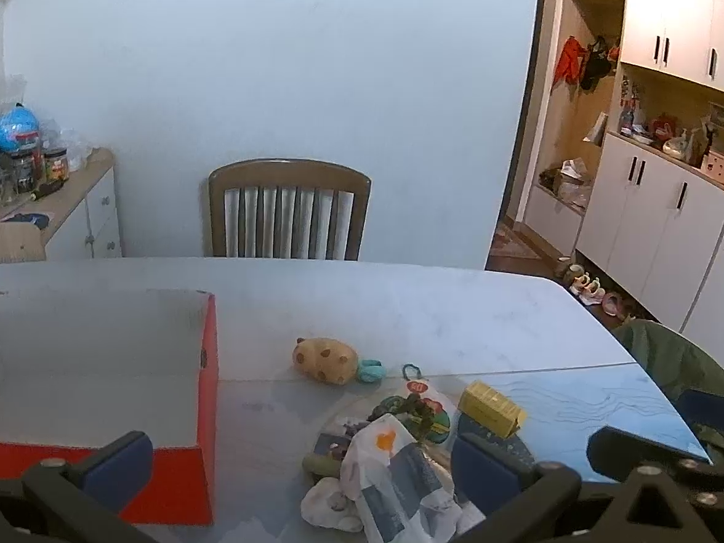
Of the two upright gridlines in a rule-of-thirds overlay, which one, right or left, is more distant from the yellow block seen at [490, 409]? Format: JSON Answer: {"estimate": "left"}
If the lens is focused on the wooden chair seen at [290, 212], should I tell the photographer to turn the focus nearer or farther to sharpen the yellow block seen at [490, 409]? Format: JSON Answer: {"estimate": "nearer"}
If you cut the picture in two and binned the half with the part of the red box seen at [179, 476], which half, left or right, did you bin? Format: JSON Answer: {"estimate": "left"}
Viewed in portrait after an anticlockwise quarter-turn, does the red box seen at [179, 476] lie toward the top or bottom? Format: JSON Answer: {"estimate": "bottom"}
